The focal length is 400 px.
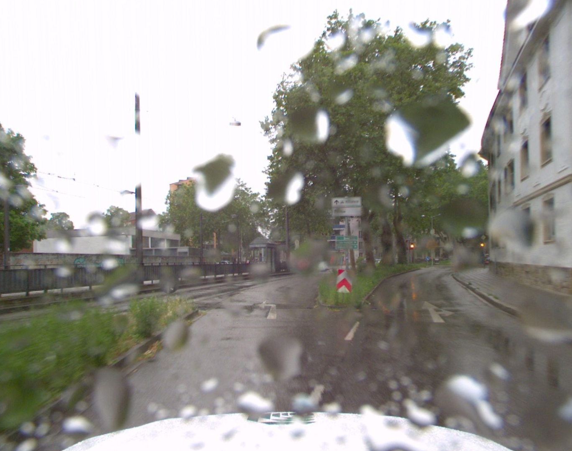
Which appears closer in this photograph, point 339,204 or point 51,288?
point 51,288

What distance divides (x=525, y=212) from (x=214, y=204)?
50.2 metres

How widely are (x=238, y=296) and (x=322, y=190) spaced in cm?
632

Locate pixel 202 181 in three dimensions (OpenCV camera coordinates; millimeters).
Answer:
(-14059, -7164, 68328)

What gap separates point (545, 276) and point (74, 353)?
17.0m

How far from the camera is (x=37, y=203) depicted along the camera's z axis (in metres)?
33.9

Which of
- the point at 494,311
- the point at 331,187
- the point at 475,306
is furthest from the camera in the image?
the point at 331,187

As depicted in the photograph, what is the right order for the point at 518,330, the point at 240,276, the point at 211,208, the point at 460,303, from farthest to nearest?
the point at 211,208
the point at 240,276
the point at 460,303
the point at 518,330

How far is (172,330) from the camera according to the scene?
739cm

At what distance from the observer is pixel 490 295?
14335 millimetres

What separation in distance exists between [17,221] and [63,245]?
641 inches

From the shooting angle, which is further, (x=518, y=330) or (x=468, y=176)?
(x=468, y=176)

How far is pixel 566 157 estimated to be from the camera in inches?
553

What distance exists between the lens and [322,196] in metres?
19.2

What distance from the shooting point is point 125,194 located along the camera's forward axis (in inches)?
755

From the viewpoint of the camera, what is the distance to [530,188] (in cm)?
1821

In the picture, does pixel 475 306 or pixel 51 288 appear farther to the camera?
pixel 51 288

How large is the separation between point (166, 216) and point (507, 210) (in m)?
61.8

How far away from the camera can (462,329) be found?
28.2 feet

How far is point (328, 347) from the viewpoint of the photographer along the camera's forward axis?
43.1ft

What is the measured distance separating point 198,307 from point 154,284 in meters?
8.96

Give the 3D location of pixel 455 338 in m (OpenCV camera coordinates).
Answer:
(3.20, 2.14, 7.63)

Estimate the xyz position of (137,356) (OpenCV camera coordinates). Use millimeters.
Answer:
(-2340, 2046, 6171)
